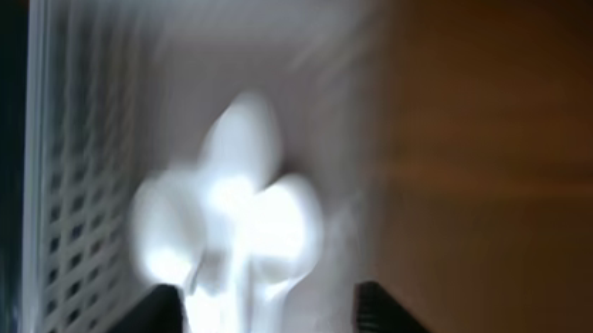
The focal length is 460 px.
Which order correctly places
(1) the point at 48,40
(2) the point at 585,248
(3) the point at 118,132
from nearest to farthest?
1. (1) the point at 48,40
2. (3) the point at 118,132
3. (2) the point at 585,248

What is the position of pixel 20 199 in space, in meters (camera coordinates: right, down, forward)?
(-0.162, 0.019, 0.258)

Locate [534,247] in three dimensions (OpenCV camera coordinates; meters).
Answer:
(0.129, 0.044, 0.263)

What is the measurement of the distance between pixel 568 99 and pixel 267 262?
0.18 metres

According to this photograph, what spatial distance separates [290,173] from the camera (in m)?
0.26

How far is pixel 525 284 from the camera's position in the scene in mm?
266

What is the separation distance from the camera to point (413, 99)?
253mm

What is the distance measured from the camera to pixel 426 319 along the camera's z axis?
0.27m

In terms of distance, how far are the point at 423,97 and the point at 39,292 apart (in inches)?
8.15

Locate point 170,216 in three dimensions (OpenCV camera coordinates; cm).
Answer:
(-7.0, 2.8, 25.4)

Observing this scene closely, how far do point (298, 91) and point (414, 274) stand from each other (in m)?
0.12

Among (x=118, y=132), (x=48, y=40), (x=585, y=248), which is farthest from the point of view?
(x=585, y=248)

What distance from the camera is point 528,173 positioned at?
25.8cm

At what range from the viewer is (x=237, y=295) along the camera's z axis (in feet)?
0.87

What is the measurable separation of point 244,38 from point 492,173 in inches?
6.04

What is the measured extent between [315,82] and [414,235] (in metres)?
0.10

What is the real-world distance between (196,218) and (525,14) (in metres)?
0.21

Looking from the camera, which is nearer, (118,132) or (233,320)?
(118,132)

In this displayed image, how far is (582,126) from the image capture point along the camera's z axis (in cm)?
25.4

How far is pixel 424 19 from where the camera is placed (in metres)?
0.25

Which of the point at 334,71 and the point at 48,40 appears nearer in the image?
the point at 48,40

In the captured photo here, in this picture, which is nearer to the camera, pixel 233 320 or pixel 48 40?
pixel 48 40

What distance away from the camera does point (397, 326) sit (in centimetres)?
7.4
